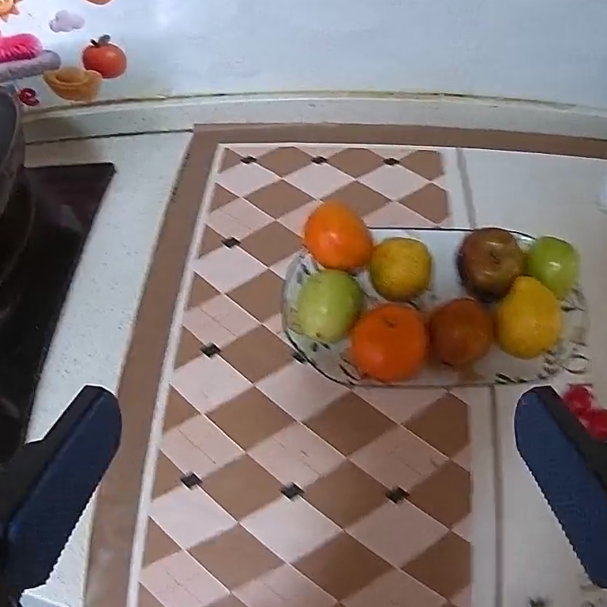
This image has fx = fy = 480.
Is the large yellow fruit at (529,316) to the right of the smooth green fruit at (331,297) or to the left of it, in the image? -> Right
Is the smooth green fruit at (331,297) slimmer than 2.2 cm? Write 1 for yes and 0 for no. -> 0
